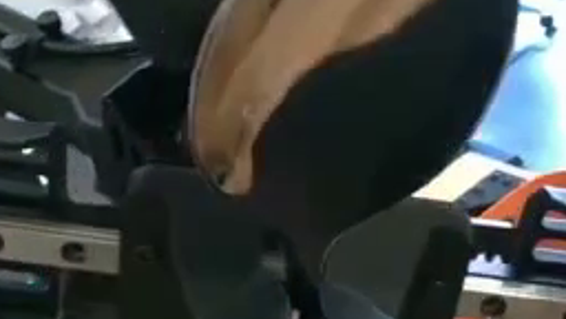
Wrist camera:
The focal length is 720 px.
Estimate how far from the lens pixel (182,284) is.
5.6 in.
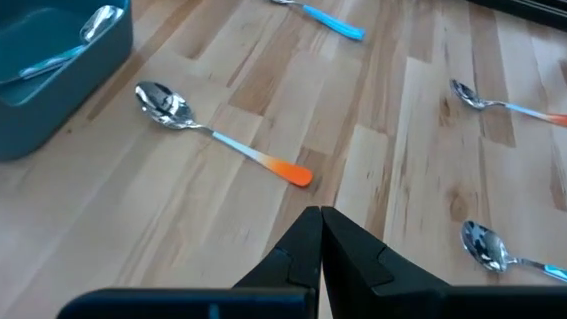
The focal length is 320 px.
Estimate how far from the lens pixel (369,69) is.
15.0 in.
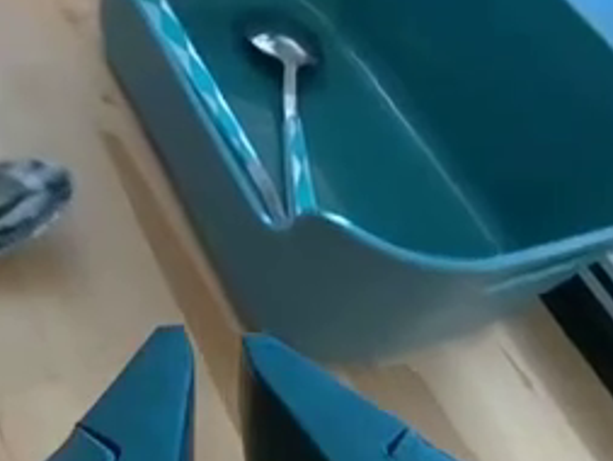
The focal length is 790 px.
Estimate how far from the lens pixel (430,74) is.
13.2 in.
